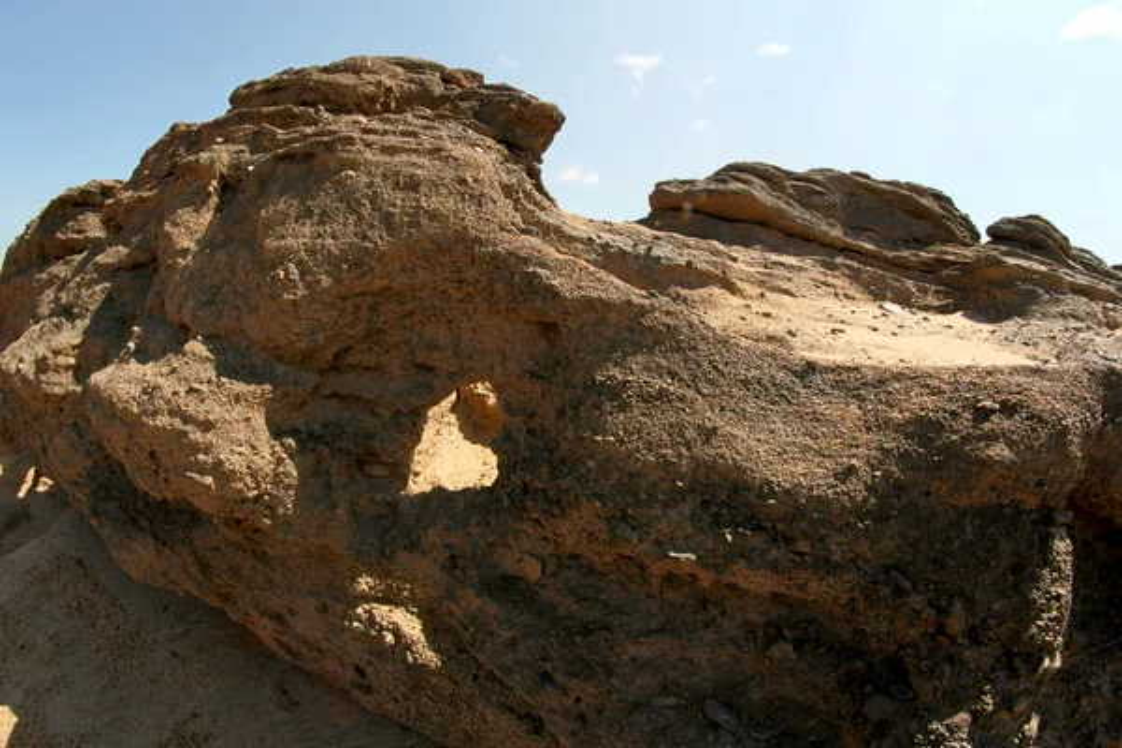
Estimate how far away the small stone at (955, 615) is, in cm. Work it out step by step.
Edges: (962, 599), (948, 635)
Physical size ≈ 13.1 cm
Size in pixels = √((962 - 948)² + (635 - 599)²) = 39 px
Focal length ≈ 760 px
Depth = focal length · physical size / size in pixels = 760 · 13.1 / 39 = 255.3 cm
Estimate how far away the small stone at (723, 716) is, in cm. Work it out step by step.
Edges: (703, 704), (739, 728)
Physical size ≈ 15.8 cm
Size in pixels = √((739 - 703)² + (728 - 704)²) = 43 px
Depth = focal length · physical size / size in pixels = 760 · 15.8 / 43 = 279.3 cm
